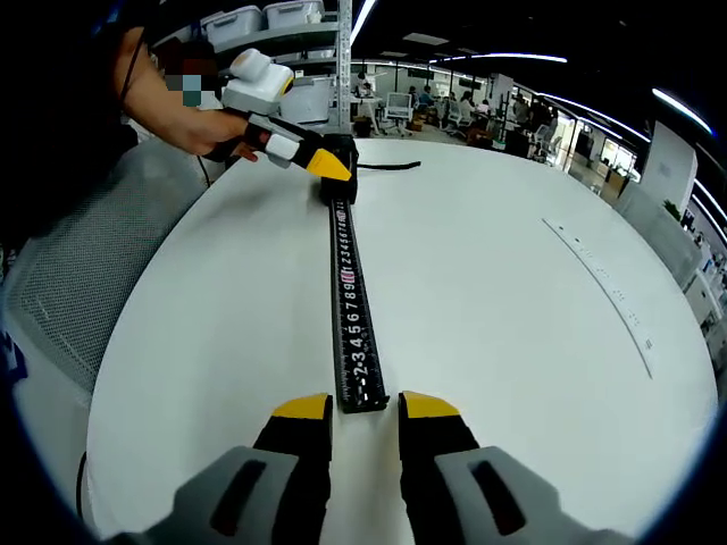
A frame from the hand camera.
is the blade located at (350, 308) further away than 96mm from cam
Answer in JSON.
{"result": true}

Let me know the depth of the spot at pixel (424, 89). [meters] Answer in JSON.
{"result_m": 4.301}

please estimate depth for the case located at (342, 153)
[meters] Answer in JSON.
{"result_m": 0.257}

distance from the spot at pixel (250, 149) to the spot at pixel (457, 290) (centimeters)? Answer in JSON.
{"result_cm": 31.2}

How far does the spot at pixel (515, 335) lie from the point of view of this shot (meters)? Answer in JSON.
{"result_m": 0.159}

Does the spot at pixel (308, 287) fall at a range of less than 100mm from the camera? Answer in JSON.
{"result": false}

